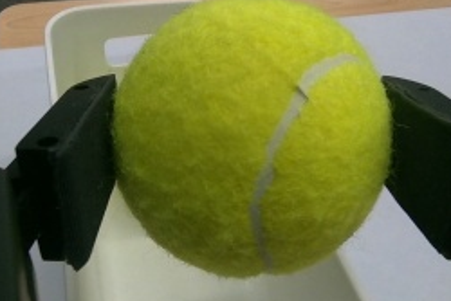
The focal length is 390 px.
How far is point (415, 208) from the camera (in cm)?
8.8
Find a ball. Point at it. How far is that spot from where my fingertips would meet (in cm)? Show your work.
Where the fingertips would meet: at (238, 119), depth ≈ 10.8 cm
Ball: at (251, 132), depth ≈ 6.3 cm
Ahead = object depth - fingertip depth = 6.3 - 10.8 = -4.5 cm
Right of the fingertips ≈ 0.0 cm
Down from the fingertips ≈ 0.4 cm
Distance = √(ahead² + right² + down²) = √((-4.5)² + 0.0² + 0.4²) = 4.5 cm
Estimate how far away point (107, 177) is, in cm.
8.9
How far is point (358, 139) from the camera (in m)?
0.07
